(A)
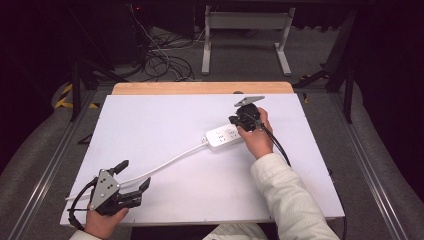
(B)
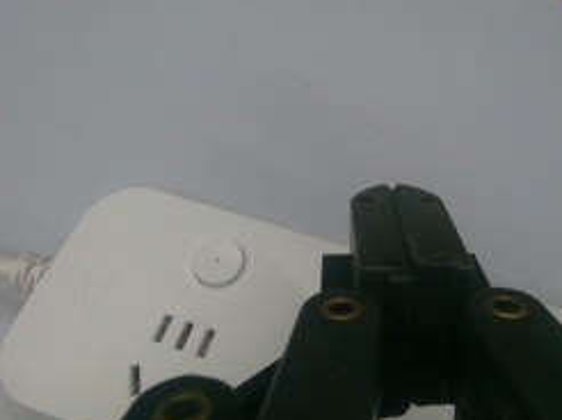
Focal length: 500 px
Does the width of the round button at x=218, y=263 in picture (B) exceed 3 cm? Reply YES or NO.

NO

